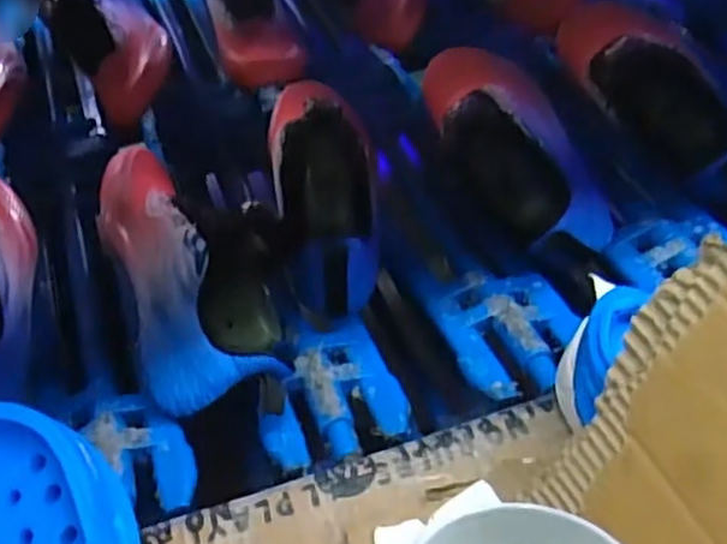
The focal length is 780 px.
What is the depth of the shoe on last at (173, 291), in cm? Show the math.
Opposite edges: (136, 143), (279, 377)
Actual size ≈ 19.6 cm
Size in pixels = √((279 - 136)² + (377 - 143)²) = 274 px
Depth = focal length · actual size / size in pixels = 780 · 19.6 / 274 = 55.8 cm
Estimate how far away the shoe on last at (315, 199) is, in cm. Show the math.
Opposite edges: (309, 79), (342, 317)
Actual size ≈ 16.7 cm
Size in pixels = √((342 - 309)² + (317 - 79)²) = 240 px
Depth = focal length · actual size / size in pixels = 780 · 16.7 / 240 = 54.3 cm
